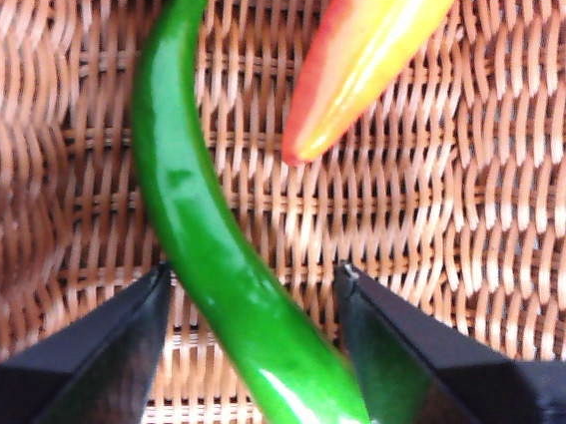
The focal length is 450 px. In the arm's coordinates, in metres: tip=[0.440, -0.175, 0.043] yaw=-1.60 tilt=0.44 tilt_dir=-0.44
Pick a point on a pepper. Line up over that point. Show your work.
Pepper: pixel (202, 234)
Going straight down, the gripper lands at: (245, 269)
Error right in the image ≈ -0.015 m
Error up in the image ≈ 0.014 m
Image right, in the arm's axes = (cos(yaw), sin(yaw)) = (cos(-1.60), sin(-1.60)) = (-0.029, -1.000)
Image up, in the arm's axes = (-sin(yaw), cos(yaw)) = (1.000, -0.029)
Move = error right × image right + error up × image up = -0.015 × (-0.029, -1.000) + 0.014 × (1.000, -0.029) = (0.014, 0.015) m
New position = tip + move = (0.440, -0.175) + (0.014, 0.015) = (0.454, -0.160) m
Distance to move = √(0.014² + 0.015²) = 0.021 m
Lined up to begin with (within 0.02 m)? 0.021 ≥ 0.02, so no
